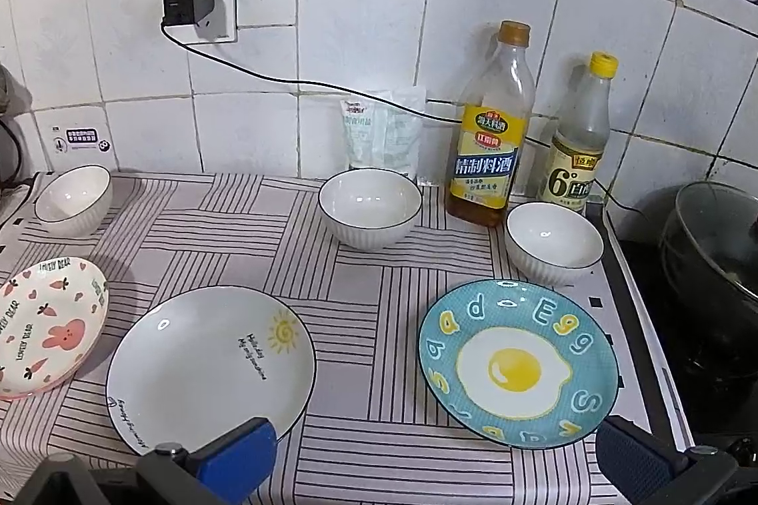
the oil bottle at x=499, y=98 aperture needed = 2.8 in
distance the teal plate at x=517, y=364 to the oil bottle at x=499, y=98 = 11.4 in
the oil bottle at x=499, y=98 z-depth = 20.3 in
